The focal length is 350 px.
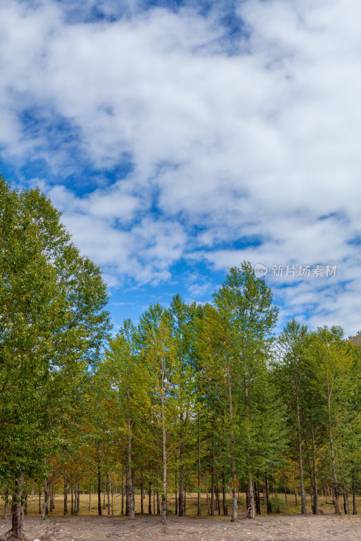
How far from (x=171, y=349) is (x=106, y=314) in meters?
6.05

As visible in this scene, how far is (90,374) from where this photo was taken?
24.8 metres

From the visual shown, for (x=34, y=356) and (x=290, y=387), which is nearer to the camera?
(x=34, y=356)

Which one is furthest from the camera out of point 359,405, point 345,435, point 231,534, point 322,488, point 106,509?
point 322,488

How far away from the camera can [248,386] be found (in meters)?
29.7

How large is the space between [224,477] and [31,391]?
93.9ft

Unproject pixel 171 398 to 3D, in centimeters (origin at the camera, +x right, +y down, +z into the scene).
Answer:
(-73, 982, 2684)

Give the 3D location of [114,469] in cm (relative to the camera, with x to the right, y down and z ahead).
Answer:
(-631, 1895, 3334)

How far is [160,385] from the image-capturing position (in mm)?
28016

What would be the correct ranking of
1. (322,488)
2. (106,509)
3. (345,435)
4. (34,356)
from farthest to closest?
(322,488) → (106,509) → (345,435) → (34,356)

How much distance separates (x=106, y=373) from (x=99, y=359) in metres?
6.44

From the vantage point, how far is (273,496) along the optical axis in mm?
49781

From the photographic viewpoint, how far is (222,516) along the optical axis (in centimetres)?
3206

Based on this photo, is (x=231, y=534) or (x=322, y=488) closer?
(x=231, y=534)

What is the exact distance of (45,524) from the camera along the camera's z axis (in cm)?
2664

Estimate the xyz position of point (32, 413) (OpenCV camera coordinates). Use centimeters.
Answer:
(-657, 635, 1555)

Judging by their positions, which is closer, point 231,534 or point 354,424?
point 231,534

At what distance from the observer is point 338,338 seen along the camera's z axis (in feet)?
140

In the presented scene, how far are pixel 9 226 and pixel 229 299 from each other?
1843 cm

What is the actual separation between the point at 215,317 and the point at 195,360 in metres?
7.55

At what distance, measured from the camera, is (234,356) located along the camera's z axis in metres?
28.7

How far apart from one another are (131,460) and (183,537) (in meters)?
12.2

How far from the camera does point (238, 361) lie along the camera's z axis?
28.4m
